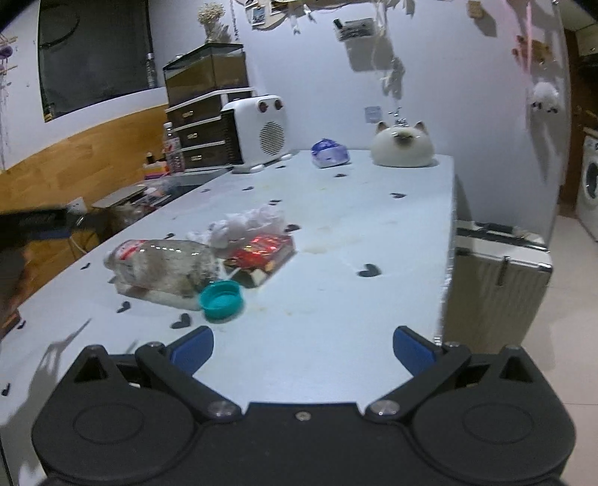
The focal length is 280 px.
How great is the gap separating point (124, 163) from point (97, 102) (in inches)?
14.03

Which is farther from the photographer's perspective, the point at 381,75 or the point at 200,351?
the point at 381,75

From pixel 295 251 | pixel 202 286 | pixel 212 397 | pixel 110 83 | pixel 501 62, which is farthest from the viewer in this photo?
pixel 110 83

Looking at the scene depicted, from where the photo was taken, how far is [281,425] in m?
0.05

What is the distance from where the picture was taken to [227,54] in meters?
0.80

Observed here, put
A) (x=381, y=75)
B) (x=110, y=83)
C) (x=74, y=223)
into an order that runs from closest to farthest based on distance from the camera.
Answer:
(x=74, y=223), (x=381, y=75), (x=110, y=83)

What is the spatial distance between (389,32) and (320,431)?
38.49 inches

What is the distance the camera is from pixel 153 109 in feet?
3.57

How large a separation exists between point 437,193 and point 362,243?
25.1cm

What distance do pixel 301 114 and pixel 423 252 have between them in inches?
32.21

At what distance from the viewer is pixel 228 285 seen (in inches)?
12.23

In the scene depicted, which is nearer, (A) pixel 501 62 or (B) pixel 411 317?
(B) pixel 411 317

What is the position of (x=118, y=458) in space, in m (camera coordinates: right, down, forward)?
(-0.036, 0.038, 0.033)

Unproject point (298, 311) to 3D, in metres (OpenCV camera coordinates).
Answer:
(-0.008, 0.053, 0.284)

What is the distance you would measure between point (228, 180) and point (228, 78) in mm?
434

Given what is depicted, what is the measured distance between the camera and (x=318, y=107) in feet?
2.92

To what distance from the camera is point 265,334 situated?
262mm

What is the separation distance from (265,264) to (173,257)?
0.12m

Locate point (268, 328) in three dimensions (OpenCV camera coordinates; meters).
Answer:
(-0.036, 0.067, 0.267)

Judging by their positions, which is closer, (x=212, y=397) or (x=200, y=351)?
(x=212, y=397)

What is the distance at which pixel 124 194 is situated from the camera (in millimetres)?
895

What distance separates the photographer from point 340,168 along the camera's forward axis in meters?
0.72

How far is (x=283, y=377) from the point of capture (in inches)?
8.51
